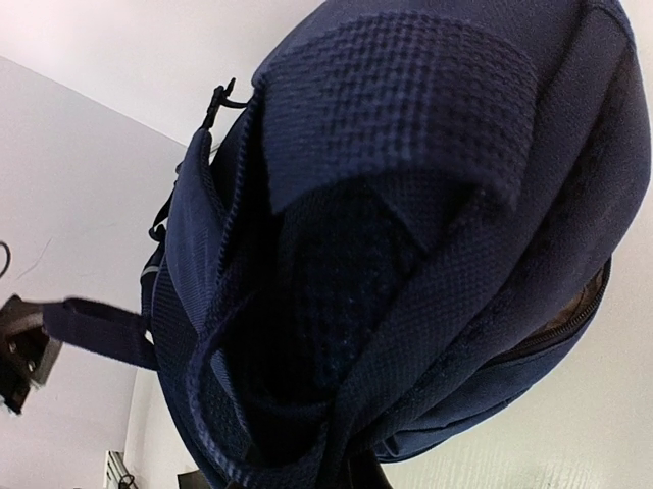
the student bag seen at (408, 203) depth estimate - 61 mm
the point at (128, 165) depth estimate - 702 mm
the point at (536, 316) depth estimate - 81 mm
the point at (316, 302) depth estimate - 68 mm
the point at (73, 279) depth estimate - 603 mm
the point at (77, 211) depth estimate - 616 mm
